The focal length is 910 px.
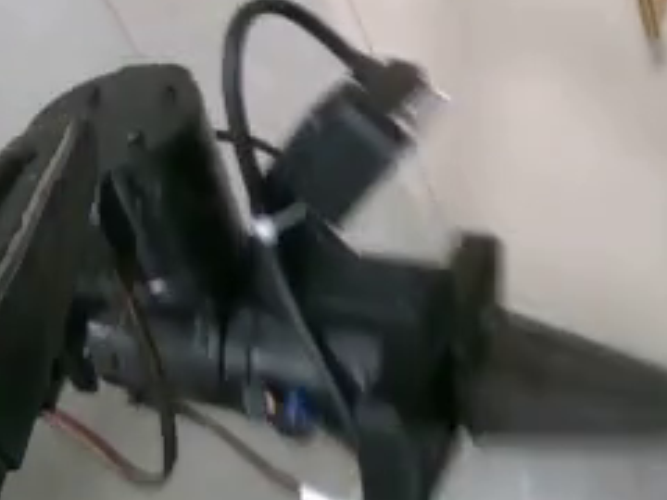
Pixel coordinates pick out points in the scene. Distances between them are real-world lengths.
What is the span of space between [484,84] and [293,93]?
220 millimetres

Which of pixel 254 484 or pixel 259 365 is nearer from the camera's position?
pixel 259 365

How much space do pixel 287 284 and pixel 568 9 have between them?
467mm

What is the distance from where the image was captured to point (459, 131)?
2.998 feet

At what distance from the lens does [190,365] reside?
31.6 centimetres

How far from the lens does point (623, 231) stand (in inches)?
33.80

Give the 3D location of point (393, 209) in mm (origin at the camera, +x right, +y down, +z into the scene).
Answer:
(71, -49, 1077)

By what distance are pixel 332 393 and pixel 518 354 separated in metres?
0.063

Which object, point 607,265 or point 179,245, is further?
point 607,265

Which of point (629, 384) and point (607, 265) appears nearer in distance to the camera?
point (629, 384)

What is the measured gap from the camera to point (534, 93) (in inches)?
30.93

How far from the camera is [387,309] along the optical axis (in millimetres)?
299

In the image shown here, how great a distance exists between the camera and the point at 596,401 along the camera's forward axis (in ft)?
0.933

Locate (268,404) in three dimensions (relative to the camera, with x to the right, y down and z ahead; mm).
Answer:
(-22, 51, 313)

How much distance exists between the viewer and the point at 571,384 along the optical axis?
0.290 meters

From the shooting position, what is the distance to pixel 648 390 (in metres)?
0.284

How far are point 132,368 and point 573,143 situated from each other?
1.878ft

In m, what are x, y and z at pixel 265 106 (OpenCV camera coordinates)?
(-0.070, -0.149, 0.935)

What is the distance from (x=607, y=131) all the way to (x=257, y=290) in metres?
0.526

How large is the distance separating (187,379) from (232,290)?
0.033 m

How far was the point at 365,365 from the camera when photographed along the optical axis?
294mm
